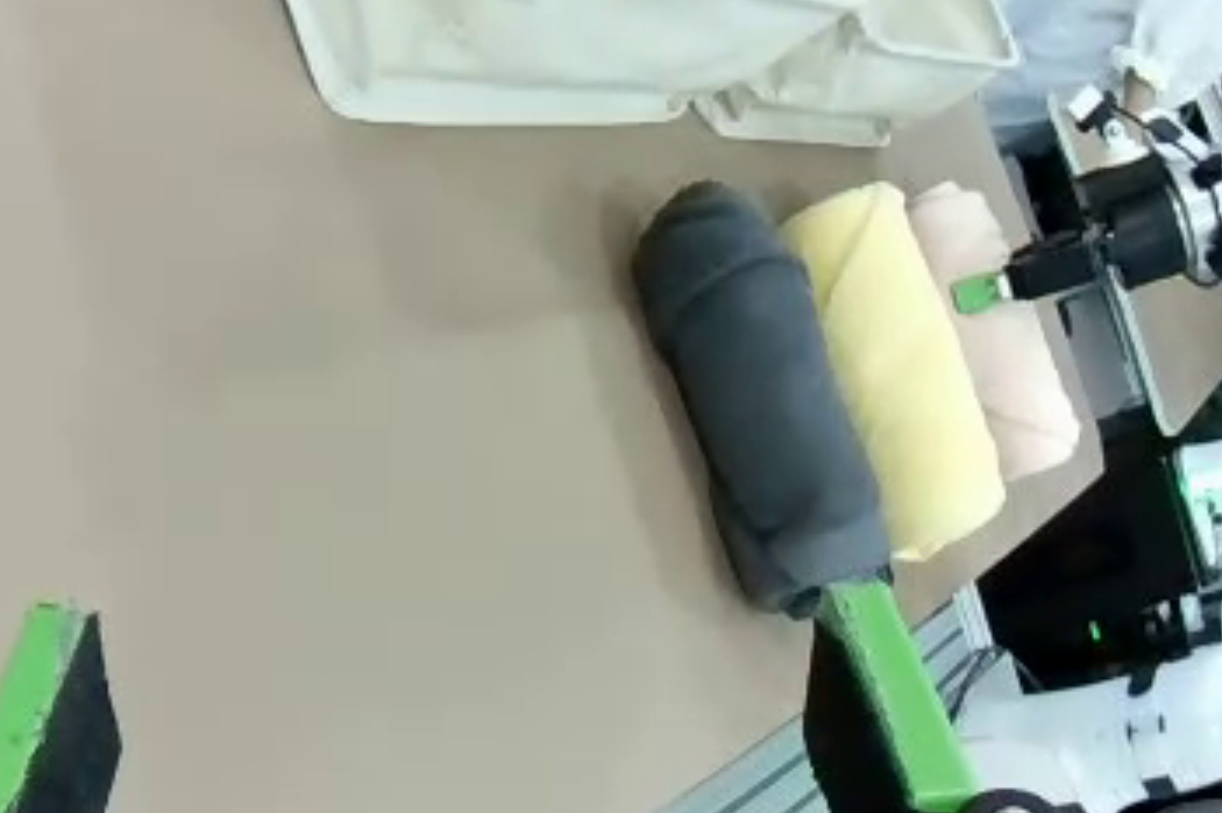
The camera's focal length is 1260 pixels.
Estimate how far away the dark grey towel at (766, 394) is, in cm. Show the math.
Physical size ≈ 7.0 cm
Opposite edges: (692, 421), (830, 372)
Apparent size = √((830 − 692)² + (421 − 372)²) = 146 px
Depth = focal length × physical size / apparent size = 1260 × 7.0 / 146 = 60.4 cm
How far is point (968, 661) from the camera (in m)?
1.09
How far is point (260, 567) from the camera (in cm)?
40.5
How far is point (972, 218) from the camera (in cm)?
84.1
